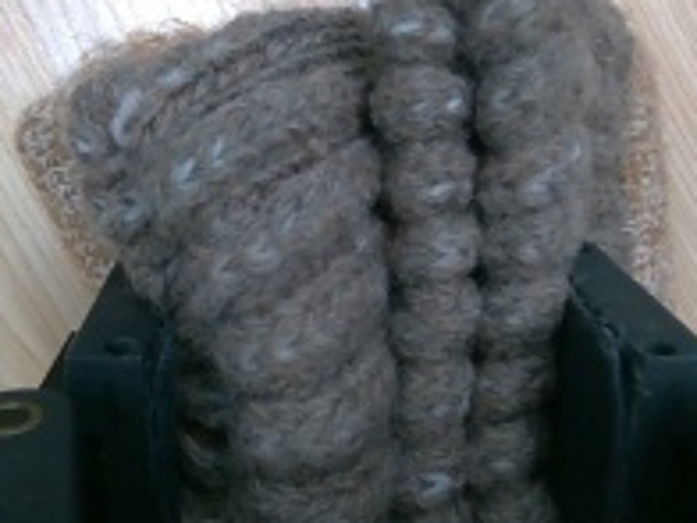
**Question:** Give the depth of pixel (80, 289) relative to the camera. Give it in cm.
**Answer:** approximately 17.5 cm

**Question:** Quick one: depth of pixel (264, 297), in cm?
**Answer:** approximately 7.5 cm

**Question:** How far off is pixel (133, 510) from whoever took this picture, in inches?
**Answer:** approximately 2.9 in

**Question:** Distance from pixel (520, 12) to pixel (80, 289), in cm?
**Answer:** approximately 12.8 cm

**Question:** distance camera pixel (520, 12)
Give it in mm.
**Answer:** approximately 81 mm

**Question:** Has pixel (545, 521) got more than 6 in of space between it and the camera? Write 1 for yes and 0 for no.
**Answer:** 0

